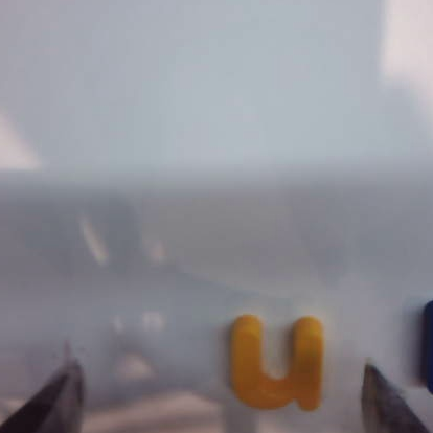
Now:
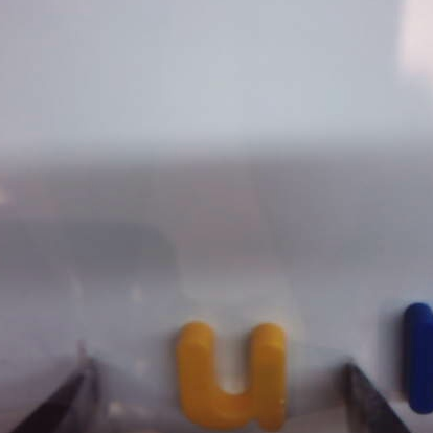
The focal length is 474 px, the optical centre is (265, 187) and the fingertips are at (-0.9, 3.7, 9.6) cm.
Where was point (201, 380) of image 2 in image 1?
[251, 364]
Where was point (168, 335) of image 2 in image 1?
[225, 326]
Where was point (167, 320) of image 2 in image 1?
[224, 314]
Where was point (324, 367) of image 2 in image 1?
[354, 355]
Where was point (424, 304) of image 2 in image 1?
out of view
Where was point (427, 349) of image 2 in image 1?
out of view
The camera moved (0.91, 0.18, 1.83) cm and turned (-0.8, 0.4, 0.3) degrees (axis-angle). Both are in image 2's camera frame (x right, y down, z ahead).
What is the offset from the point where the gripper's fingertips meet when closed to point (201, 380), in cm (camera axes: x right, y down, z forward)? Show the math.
Same point in image 1: (251, 364)
Lens distortion: small
Without the rotation = (251, 364) rotated by (0.8, -0.4, -0.3) degrees = (249, 357)
Shift in x = 249 - 201 = 48 px
Pixels from centre = 249 - 265 = -16 px
Depth = (focal length × move right - pixels from centre × move ahead) / shift = (474 × 0.91 - (-16) × 1.83) / 48 = (431.34 - (-29.28)) / 48 = 460.62 / 48 = 9.6 cm
Right of the camera = (x - centre x) × depth / focal length = (201 - 265) × 9.6 / 474 = -1.3 cm
Down from the camera = (y - centre y) × depth / focal length = (380 - 187) × 9.6 / 474 = 3.9 cm
From the fingertips = (right, down, depth) - fingertips = (-1.3, 3.9, 9.6) - (-0.9, 3.7, 9.6) = (-0.4, 0.2, 0.0) cm
Between the fingers? yes
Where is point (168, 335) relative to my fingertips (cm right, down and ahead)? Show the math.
Same point in image 1: (225, 326)
Lens distortion: small
Without the rotation = (225, 326) rotated by (0.8, -0.4, -0.3) degrees = (223, 319)
Shift in x = 223 - 168 = 55 px
Pixels from centre = 223 - 265 = -42 px
Depth = (focal length × move right - pixels from centre × move ahead) / shift = (474 × 0.91 - (-42) × 1.83) / 55 = (431.34 - (-76.86)) / 55 = 508.2 / 55 = 9.2 cm
Right of the camera = (x - centre x) × depth / focal length = (168 - 265) × 9.2 / 474 = -1.9 cm
Down from the camera = (y - centre y) × depth / focal length = (335 - 187) × 9.2 / 474 = 2.9 cm
From the fingertips = (right, down, depth) - fingertips = (-1.9, 2.9, 9.2) - (-0.9, 3.7, 9.6) = (-1.0, -0.8, -0.4) cm
Between the fingers? yes
